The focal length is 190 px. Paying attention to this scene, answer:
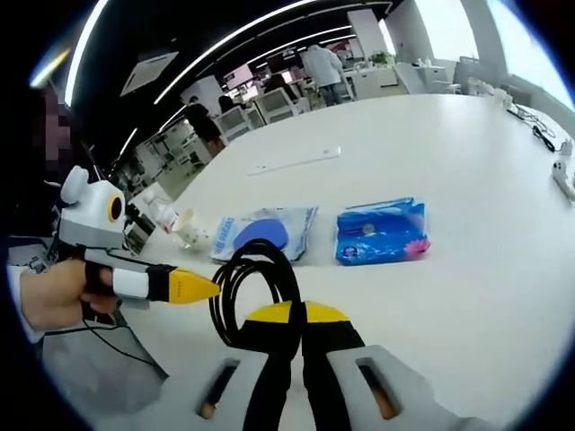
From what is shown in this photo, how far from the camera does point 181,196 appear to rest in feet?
2.57

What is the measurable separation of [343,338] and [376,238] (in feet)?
0.64

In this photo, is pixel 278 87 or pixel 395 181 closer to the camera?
pixel 395 181

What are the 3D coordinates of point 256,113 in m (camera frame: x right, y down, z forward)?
(-0.739, -2.044, 3.215)

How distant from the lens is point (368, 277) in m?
0.22

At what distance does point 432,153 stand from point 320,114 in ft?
2.07

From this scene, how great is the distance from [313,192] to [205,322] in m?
0.32

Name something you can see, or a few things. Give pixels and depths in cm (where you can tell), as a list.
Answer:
- water bottle (163, 214)
- pad packet (263, 232): 33.5 cm
- thin white strip (294, 161): 52.2 cm
- cup (192, 231): 35.7 cm

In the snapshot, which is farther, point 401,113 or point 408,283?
point 401,113

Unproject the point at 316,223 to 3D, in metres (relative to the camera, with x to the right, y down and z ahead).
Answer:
(0.037, 0.006, 0.318)

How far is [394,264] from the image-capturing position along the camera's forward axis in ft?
0.70

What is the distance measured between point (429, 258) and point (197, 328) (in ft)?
1.19

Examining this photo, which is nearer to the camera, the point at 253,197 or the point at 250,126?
the point at 253,197

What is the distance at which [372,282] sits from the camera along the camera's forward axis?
210 millimetres

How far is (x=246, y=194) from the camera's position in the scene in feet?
1.62

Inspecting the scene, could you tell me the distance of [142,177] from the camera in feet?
14.02

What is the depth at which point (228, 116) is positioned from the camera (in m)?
2.44

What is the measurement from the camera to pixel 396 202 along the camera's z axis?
0.27 meters
